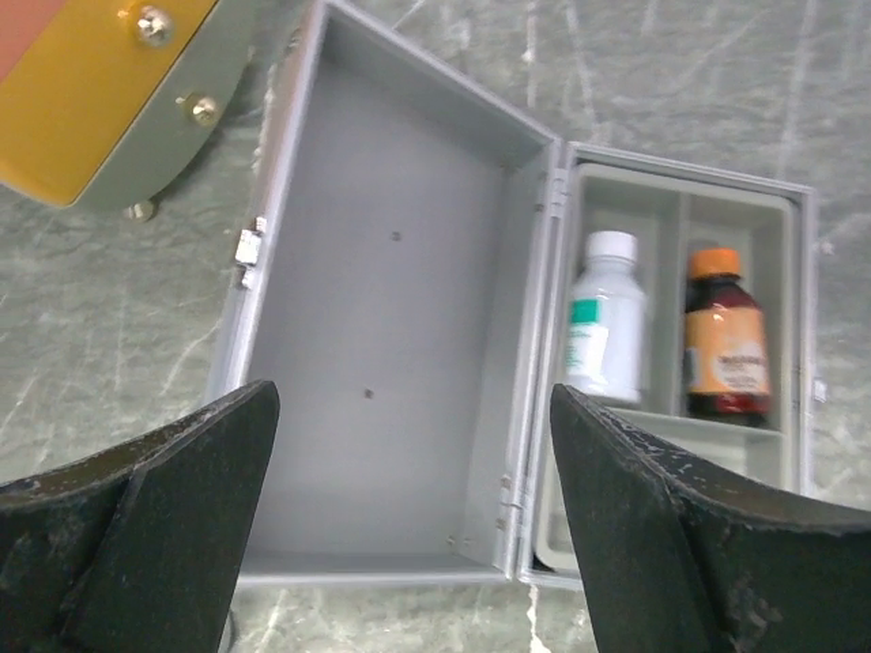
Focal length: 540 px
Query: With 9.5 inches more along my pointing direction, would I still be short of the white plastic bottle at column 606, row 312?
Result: no
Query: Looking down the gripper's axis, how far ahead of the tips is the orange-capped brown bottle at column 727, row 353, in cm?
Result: around 10.4 centimetres
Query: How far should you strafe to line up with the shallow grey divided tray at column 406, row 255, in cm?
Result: 1.8 centimetres to the left
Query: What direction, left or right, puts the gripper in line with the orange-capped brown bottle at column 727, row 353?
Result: right
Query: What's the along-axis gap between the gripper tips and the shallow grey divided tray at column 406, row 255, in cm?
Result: around 13.5 centimetres
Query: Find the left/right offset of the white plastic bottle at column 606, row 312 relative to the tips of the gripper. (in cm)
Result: 9.4 centimetres to the right
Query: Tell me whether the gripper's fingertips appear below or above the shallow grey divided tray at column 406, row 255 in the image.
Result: below
